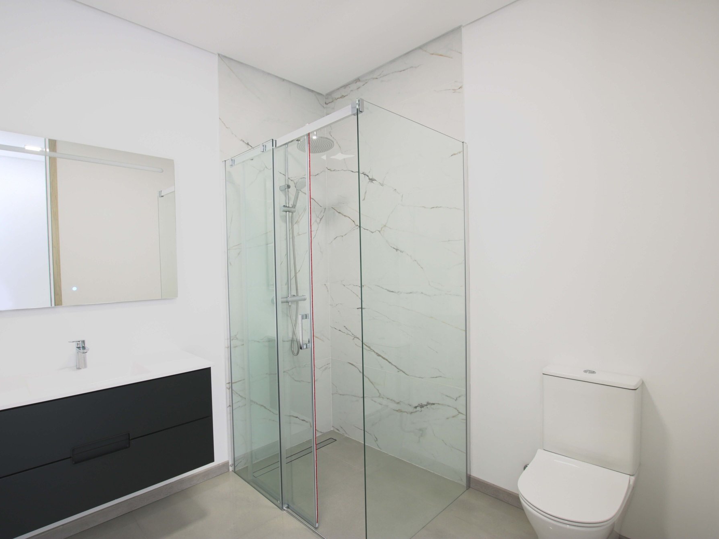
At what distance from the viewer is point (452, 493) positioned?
7.62 ft

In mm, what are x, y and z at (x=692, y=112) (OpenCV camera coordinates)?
(1376, -651, 1731)

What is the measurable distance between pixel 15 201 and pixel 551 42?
273 centimetres

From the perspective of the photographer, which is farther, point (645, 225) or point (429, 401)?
point (429, 401)

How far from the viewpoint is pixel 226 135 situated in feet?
8.69

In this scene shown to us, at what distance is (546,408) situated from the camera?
2012 millimetres

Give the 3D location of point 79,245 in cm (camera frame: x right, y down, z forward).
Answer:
(-144, -12, 203)

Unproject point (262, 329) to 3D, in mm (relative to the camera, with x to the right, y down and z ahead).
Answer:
(-572, 351, 2352)

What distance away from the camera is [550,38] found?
6.82 ft

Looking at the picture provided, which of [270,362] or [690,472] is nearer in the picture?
[690,472]

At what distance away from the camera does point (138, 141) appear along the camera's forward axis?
7.39 feet

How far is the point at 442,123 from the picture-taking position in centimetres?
252

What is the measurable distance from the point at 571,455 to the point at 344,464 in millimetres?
1342

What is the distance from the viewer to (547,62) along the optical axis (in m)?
2.10

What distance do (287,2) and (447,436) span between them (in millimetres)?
2511

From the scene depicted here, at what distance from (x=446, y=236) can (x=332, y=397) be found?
1.29 meters

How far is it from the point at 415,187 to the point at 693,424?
1580mm

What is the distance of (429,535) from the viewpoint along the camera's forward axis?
6.59 ft

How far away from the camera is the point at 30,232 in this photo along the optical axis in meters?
1.89

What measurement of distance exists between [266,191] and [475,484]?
211 cm

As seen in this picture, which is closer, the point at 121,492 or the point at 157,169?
the point at 121,492
